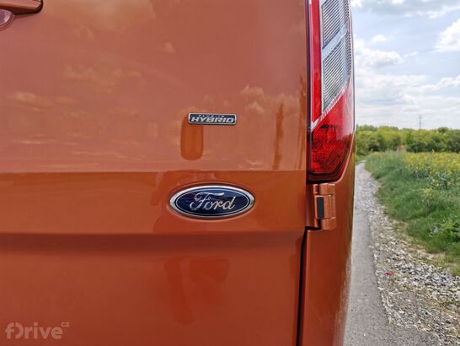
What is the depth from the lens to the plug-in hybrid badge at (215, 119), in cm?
62.9
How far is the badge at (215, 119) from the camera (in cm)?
62.9
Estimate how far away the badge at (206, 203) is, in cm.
62.4
